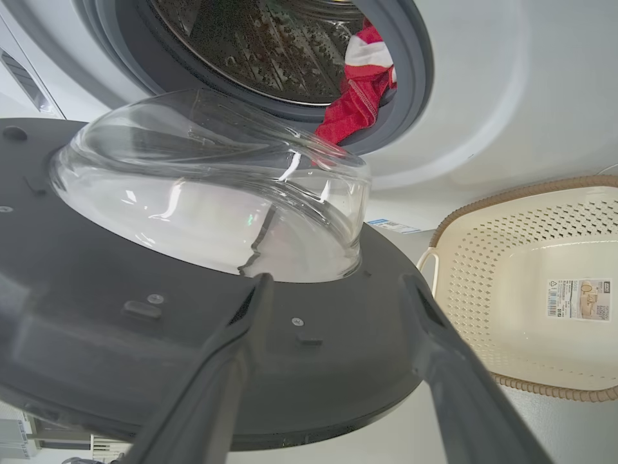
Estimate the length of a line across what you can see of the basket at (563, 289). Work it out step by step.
Physical span: about 25.0 cm
Edge pixels: (519, 189), (612, 398)
Apparent span = sqrt((612 - 519)^2 + (398 - 189)^2) = 229 px
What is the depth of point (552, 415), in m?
0.44
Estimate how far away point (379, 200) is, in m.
0.56
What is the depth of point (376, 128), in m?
0.39
